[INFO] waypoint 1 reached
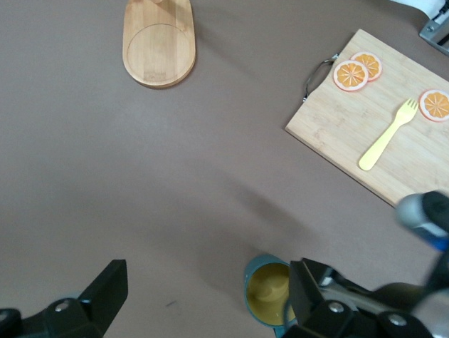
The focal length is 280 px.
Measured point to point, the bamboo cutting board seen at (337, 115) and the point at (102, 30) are 47 cm apart.
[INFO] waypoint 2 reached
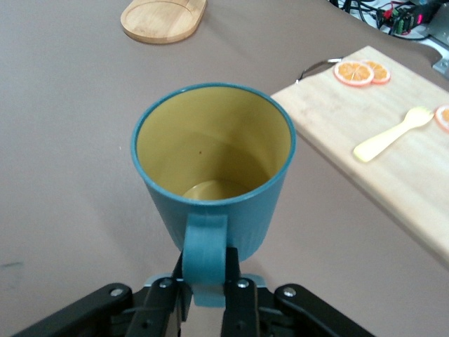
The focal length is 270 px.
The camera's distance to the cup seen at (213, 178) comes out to 22 cm.
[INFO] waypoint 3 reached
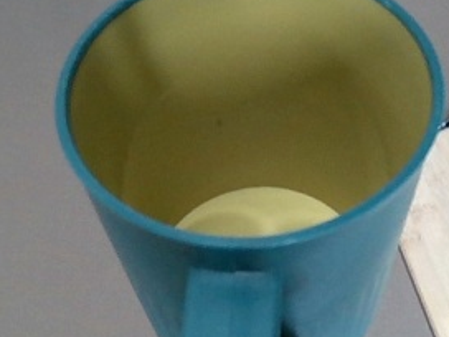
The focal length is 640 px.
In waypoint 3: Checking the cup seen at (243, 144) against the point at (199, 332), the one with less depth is the point at (199, 332).
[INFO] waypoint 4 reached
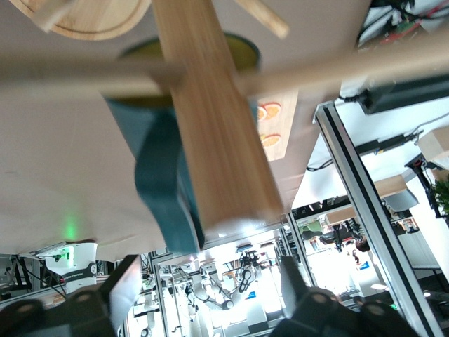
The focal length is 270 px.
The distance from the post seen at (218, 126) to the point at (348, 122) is 76 cm.
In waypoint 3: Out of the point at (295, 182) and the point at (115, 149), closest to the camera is the point at (115, 149).
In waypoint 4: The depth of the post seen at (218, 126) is 8 cm.
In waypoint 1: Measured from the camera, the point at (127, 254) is 46 cm away.
